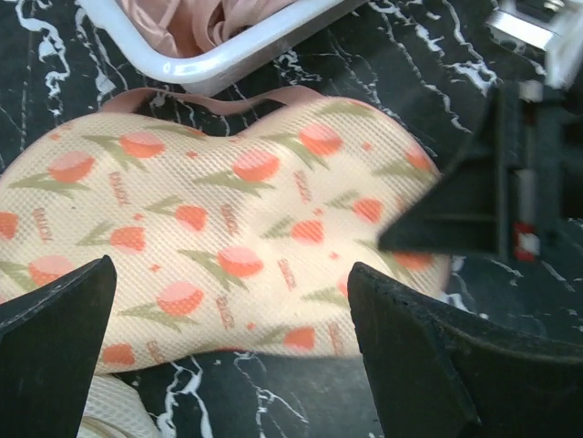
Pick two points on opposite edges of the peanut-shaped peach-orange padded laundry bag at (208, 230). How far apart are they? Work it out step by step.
True size ≈ 15.1 cm
Opposite edges: (202, 133), (217, 348)
Size in the image = √((217 - 202)² + (348 - 133)²) = 216 px
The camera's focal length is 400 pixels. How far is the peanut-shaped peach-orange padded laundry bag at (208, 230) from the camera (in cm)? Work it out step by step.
Depth = focal length · true size / size in the image = 400 · 15.1 / 216 = 28.0 cm
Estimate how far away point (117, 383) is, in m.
0.258
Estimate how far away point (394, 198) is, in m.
0.276
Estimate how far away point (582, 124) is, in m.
0.203
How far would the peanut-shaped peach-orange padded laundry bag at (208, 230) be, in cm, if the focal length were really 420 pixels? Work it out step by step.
Depth = focal length · true size / size in the image = 420 · 15.1 / 216 = 29.4 cm
